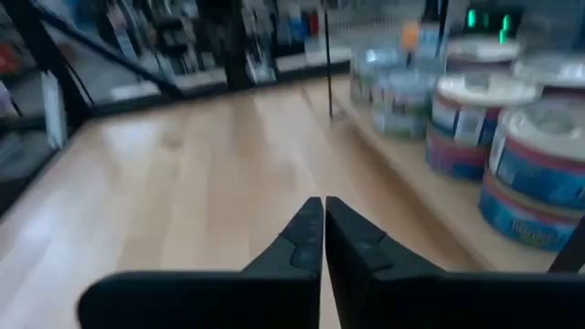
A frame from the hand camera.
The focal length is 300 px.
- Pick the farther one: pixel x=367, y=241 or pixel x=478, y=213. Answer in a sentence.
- It's pixel x=478, y=213.
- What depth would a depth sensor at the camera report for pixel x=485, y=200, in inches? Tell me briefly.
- About 9.5 inches from the camera.
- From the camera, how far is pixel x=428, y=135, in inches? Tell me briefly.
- Close to 12.3 inches.
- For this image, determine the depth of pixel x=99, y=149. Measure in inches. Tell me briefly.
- About 21.0 inches.
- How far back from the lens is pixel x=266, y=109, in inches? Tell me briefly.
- Looks like 23.2 inches.
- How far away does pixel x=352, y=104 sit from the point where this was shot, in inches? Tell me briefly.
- Somewhere near 18.0 inches.
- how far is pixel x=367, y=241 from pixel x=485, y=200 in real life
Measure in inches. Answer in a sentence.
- It comes to 8.7 inches.
